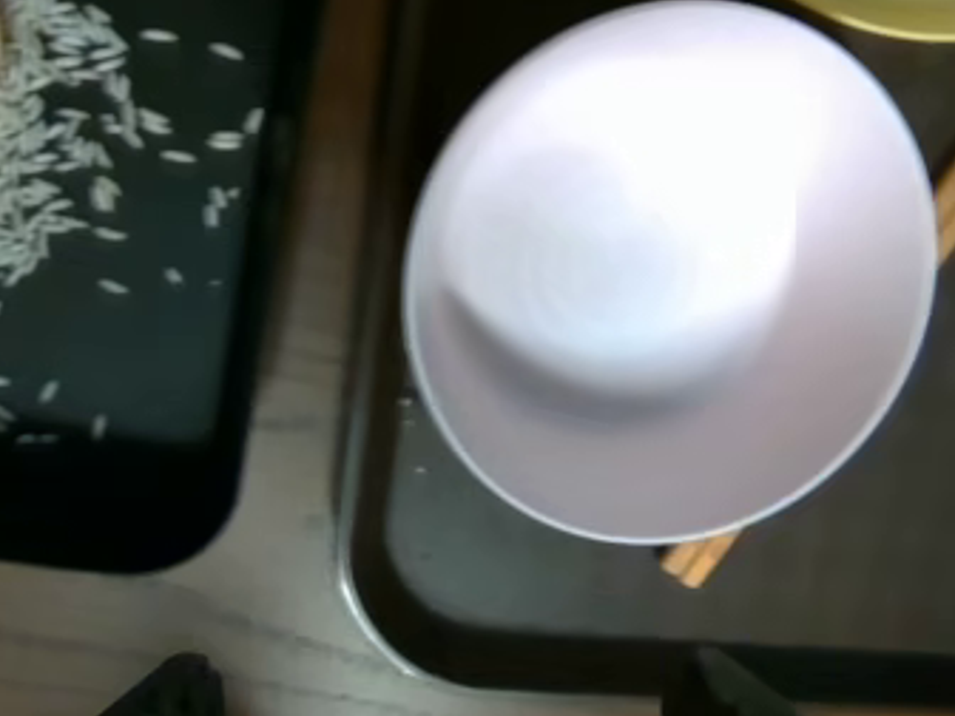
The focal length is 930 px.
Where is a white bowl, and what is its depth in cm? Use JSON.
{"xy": [675, 245], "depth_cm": 24.3}
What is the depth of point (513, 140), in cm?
22.5
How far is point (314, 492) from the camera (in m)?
0.255
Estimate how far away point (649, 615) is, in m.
0.278
